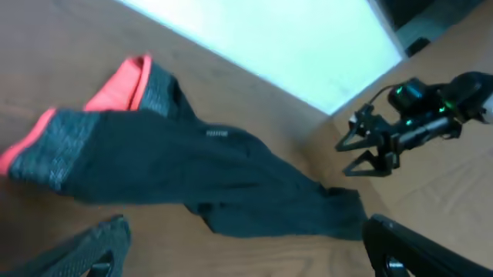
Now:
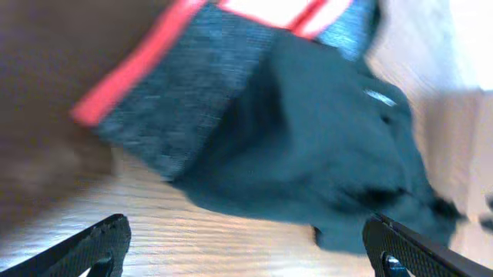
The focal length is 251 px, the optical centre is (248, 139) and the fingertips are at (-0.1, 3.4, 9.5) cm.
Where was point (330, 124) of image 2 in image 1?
[168, 148]
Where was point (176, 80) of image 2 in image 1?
[52, 142]
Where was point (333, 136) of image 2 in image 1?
[176, 156]
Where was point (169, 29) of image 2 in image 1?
[43, 125]
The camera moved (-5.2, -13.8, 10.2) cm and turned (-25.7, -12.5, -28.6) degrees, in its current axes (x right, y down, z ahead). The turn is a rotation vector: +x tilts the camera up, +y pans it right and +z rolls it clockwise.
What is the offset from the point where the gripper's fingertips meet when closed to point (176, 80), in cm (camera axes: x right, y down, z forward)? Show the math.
Same point in image 1: (52, 142)
Lens distortion: small
Without the rotation = (52, 142) rotated by (25.7, 12.5, 28.6) degrees = (152, -56)
Shift in y = -56 - 80 = -136 px
Pixels from centre = -56 - 139 = -195 px
Depth = (focal length * move down - pixels from centre * move ahead) / shift = (251 * (-13.8) - (-195) * 10.2) / (-136) = (-3463.8 - (-1989)) / (-136) = -1474.8 / (-136) = 10.8 cm
Right of the camera = (x - centre x) * depth / focal length = (176 - 248) * 10.8 / 251 = -3.1 cm
Down from the camera = (y - centre y) * depth / focal length = (80 - 139) * 10.8 / 251 = -2.5 cm
From the fingertips = (right, down, depth) - fingertips = (-3.1, -2.5, 10.8) - (-0.1, 3.4, 9.5) = (-3.0, -5.9, 1.3) cm
Would the fingertips close on that exact spot? no
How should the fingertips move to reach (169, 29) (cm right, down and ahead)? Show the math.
Same point in image 1: (43, 125)
Lens distortion: small
Without the rotation = (43, 125) rotated by (25.7, 12.5, 28.6) degrees = (148, -81)
Shift in y = -81 - 29 = -110 px
Pixels from centre = -81 - 139 = -220 px
Depth = (focal length * move down - pixels from centre * move ahead) / shift = (251 * (-13.8) - (-220) * 10.2) / (-110) = (-3463.8 - (-2244)) / (-110) = -1219.8 / (-110) = 11.1 cm
Right of the camera = (x - centre x) * depth / focal length = (169 - 248) * 11.1 / 251 = -3.5 cm
Down from the camera = (y - centre y) * depth / focal length = (29 - 139) * 11.1 / 251 = -4.9 cm
From the fingertips = (right, down, depth) - fingertips = (-3.5, -4.9, 11.1) - (-0.1, 3.4, 9.5) = (-3.4, -8.3, 1.6) cm
Would the fingertips close on that exact spot? no
